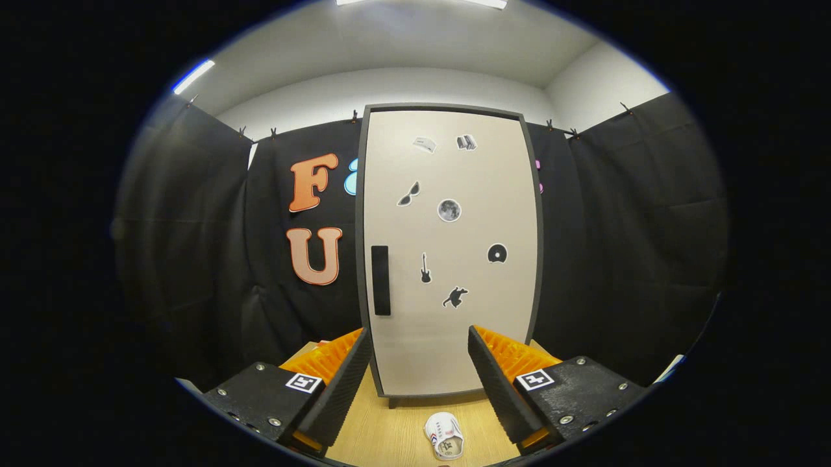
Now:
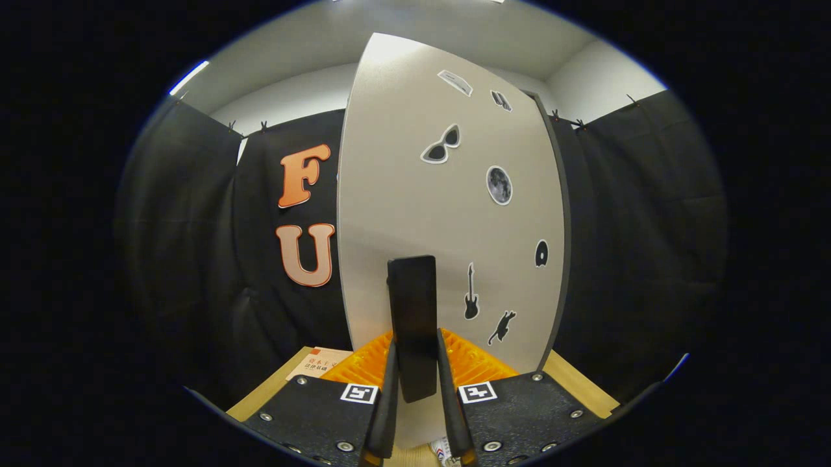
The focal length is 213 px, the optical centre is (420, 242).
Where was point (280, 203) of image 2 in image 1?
[291, 208]
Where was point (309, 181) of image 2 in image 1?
[318, 188]
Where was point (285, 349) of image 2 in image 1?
[290, 344]
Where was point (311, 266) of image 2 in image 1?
[319, 266]
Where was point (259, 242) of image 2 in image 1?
[269, 243]
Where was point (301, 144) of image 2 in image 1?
[310, 153]
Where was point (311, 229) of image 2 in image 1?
[320, 232]
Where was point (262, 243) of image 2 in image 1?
[272, 244]
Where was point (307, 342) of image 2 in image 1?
[312, 338]
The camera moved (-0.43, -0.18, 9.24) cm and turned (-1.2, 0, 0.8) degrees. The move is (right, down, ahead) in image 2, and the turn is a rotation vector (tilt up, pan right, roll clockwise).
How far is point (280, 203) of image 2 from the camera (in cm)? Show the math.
Same point in image 1: (291, 208)
Lens distortion: too large to triangulate
Estimated depth ≈ 81.3 cm
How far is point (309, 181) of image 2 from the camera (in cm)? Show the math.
Same point in image 1: (318, 188)
Lens distortion: too large to triangulate
Estimated depth ≈ 80.9 cm
